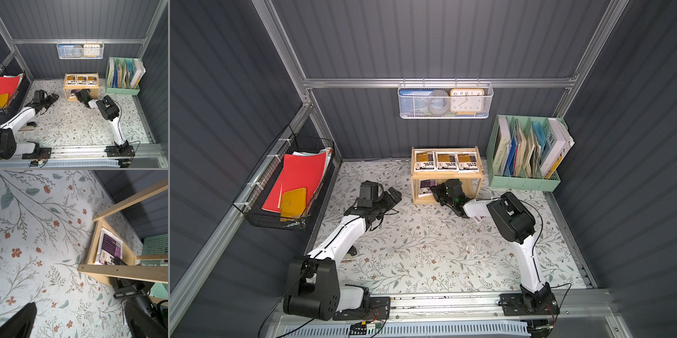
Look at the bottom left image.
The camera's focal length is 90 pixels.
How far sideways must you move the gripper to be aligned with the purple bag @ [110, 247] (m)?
Approximately 0.102 m right.
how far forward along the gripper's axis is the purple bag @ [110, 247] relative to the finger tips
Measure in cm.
Roughly 21.6 cm.
